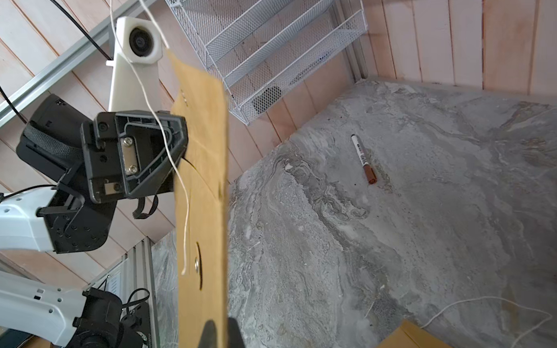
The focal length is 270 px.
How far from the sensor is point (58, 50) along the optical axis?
1.545 ft

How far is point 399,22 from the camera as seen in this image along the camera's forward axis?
25.85 inches

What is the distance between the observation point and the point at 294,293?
1.403 ft

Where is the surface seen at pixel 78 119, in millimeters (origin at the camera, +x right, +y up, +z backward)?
(-195, 51, -231)

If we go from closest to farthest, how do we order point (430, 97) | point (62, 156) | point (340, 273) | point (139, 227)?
point (62, 156)
point (340, 273)
point (430, 97)
point (139, 227)

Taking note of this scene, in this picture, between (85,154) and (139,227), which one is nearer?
(85,154)

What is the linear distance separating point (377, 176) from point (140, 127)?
0.432 metres

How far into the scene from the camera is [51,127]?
22.0 cm

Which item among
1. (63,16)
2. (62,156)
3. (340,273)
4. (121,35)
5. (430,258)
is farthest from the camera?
(63,16)

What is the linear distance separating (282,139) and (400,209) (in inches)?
15.55

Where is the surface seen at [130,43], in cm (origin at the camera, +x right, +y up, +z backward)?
(-11.9, 9.9, -20.1)

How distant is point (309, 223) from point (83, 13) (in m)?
0.582

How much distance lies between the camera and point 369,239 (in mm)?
443

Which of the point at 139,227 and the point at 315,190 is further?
the point at 139,227

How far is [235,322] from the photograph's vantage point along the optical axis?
0.289ft

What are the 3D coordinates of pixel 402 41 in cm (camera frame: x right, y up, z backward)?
(26.3, 27.3, -67.5)

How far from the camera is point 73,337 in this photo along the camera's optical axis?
33.5cm

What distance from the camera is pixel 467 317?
0.335m

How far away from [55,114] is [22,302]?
0.265 meters

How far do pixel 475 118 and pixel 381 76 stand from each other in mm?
297

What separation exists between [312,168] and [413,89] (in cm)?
26.6

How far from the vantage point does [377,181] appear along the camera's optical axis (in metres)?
0.518

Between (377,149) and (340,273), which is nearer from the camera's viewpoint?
(340,273)
